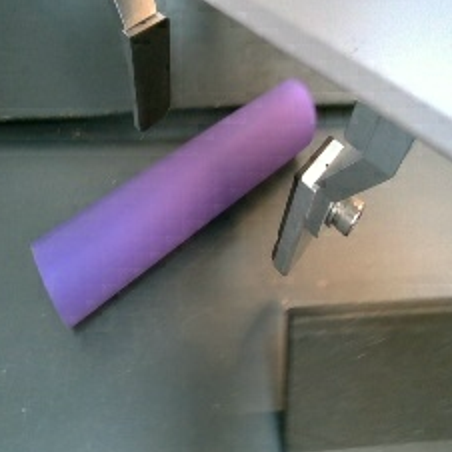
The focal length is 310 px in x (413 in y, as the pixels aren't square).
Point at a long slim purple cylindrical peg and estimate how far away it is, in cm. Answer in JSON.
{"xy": [87, 261], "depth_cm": 12.6}
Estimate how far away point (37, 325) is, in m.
0.14
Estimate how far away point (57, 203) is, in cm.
17.8
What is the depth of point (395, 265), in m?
0.16
